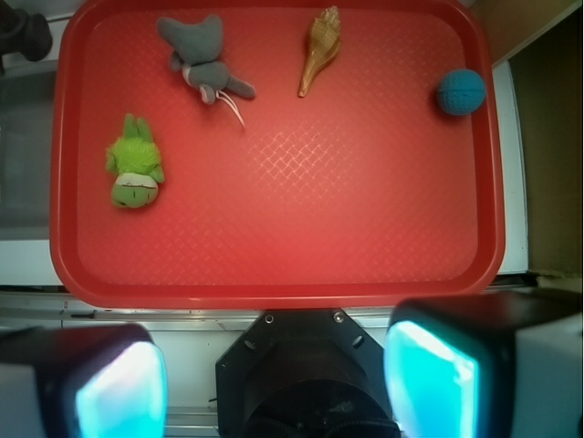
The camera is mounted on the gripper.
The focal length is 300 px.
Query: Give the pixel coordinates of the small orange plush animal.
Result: Small orange plush animal not visible.
Query: Does this frame include the gray animal?
Result: Yes.
Query: what depth is the point at column 282, row 219 at
I need it in inches.
Result: 10.7
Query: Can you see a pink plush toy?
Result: No.
Query: At what distance from the camera does the point at column 296, row 297 appear, in inches?
Result: 9.9
